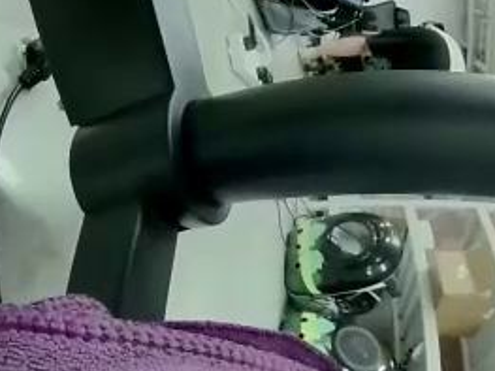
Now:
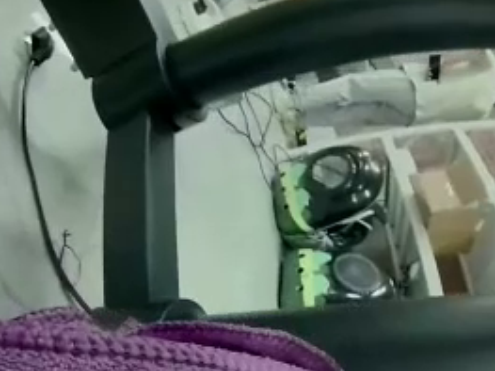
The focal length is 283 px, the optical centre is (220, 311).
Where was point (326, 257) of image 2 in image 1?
[329, 326]
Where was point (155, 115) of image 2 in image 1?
[148, 214]
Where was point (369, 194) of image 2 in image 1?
[385, 269]
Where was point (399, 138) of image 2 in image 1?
[422, 210]
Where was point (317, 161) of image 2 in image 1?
[338, 224]
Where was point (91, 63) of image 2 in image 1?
[80, 108]
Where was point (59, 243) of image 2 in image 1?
hidden
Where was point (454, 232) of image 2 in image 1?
[462, 318]
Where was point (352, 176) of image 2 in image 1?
[372, 247]
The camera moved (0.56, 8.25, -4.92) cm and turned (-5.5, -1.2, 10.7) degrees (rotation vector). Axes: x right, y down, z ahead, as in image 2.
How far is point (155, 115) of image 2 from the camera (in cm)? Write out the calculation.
In image 1: (148, 214)
Lens distortion: too large to triangulate
Depth: about 16.5 cm
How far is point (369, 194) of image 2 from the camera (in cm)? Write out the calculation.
In image 1: (385, 269)
Lens distortion: too large to triangulate
Depth: about 87.8 cm
